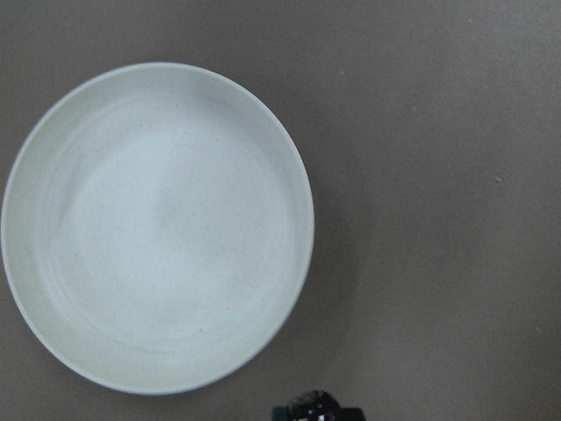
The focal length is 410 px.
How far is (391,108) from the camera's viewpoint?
26.4 centimetres

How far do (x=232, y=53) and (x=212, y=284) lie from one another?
15.7 centimetres

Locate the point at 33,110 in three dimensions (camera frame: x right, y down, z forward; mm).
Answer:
(-179, -71, 292)

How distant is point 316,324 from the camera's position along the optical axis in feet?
0.848

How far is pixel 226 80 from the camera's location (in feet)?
0.816

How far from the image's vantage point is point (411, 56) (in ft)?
0.870

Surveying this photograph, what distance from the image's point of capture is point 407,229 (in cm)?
25.7

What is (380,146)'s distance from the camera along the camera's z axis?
263mm

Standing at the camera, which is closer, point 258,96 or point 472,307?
point 472,307

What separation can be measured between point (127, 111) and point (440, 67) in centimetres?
20.8

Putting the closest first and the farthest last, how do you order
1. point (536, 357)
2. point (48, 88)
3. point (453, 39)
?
point (536, 357) < point (453, 39) < point (48, 88)

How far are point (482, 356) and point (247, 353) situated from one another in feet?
0.468

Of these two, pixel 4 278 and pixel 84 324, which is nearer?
pixel 84 324

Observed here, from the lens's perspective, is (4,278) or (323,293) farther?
(4,278)

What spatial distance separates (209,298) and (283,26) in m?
0.189

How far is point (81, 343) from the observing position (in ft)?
0.837

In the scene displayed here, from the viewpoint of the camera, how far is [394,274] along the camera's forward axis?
0.256 metres

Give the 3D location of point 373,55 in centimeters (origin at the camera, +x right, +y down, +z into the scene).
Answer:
(6.1, -10.1, 26.8)

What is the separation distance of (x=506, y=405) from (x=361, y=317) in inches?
3.90

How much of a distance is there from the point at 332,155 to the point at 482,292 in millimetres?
126

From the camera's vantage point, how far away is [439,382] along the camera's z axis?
248 millimetres

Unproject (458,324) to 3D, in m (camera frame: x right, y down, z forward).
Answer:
(0.109, 0.071, 0.249)

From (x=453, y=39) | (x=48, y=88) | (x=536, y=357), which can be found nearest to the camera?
(x=536, y=357)
